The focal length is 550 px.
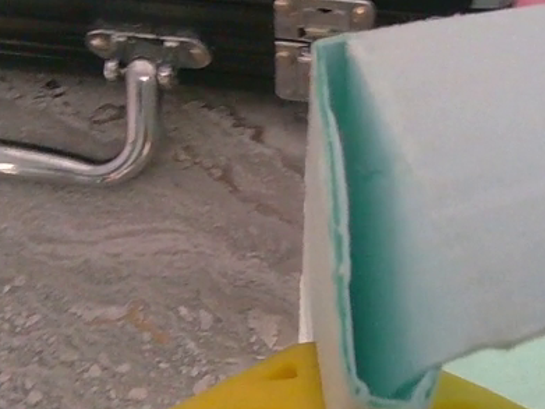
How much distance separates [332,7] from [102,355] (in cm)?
10.8

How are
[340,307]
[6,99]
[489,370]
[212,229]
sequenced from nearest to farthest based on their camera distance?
[340,307] < [489,370] < [212,229] < [6,99]

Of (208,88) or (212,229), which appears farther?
(208,88)

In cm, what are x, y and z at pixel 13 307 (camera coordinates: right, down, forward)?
(-6.8, 2.7, 15.4)

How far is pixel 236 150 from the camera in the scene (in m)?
0.179

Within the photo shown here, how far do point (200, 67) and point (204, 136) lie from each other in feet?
0.079

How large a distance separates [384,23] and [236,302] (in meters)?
0.086

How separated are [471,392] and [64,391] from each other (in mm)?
107

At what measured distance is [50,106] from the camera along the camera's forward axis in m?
0.188

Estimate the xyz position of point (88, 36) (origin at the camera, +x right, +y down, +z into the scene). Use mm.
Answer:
(-53, -48, 161)

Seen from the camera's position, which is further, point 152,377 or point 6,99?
point 6,99

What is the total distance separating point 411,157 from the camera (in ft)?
0.216

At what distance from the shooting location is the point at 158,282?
0.156 m

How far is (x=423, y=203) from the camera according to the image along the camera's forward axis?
0.206ft

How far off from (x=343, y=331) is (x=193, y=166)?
4.79 inches

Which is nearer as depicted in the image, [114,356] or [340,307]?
[340,307]

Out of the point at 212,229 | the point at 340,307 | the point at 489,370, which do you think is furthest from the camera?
the point at 212,229

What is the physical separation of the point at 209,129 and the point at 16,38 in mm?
63

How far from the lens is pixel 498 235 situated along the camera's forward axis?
0.196 feet

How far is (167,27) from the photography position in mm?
156

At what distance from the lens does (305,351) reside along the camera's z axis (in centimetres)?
8.9

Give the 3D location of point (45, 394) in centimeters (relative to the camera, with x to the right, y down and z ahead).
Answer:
(-5.5, 4.6, 14.2)

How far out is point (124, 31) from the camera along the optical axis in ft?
0.516
